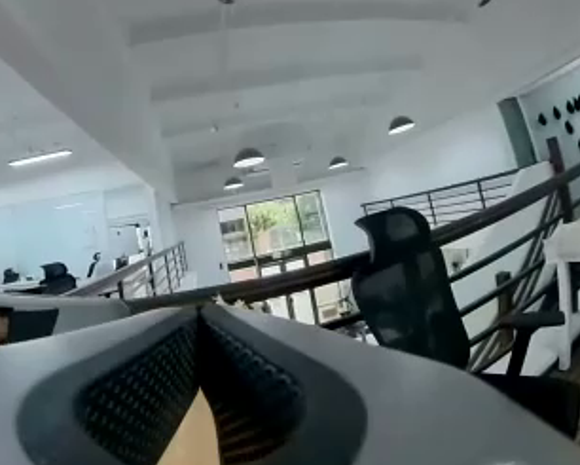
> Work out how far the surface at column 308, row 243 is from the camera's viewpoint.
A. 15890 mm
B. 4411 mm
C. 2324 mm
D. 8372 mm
D.
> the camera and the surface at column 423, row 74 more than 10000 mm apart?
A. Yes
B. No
B.
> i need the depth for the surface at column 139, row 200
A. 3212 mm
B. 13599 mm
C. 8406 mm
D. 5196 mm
D.
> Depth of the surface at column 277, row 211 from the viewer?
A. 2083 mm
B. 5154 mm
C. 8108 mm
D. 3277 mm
C.
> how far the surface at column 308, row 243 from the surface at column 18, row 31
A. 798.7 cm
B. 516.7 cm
A.
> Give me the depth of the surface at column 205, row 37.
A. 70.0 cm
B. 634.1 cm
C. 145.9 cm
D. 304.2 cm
D.
